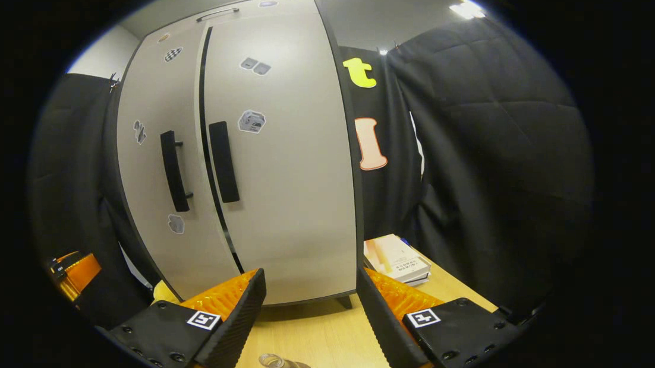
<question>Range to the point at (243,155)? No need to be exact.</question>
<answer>0.27m</answer>
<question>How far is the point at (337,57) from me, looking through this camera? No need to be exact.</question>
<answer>0.29m</answer>
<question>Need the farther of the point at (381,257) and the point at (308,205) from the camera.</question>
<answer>the point at (381,257)</answer>
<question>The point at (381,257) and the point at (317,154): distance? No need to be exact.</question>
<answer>0.49m</answer>
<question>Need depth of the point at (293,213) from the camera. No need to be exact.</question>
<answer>0.31m</answer>
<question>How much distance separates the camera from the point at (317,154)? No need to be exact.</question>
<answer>0.31m</answer>
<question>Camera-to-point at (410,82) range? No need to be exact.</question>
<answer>0.86m</answer>
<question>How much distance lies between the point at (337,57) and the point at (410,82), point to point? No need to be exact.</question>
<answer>0.83m</answer>
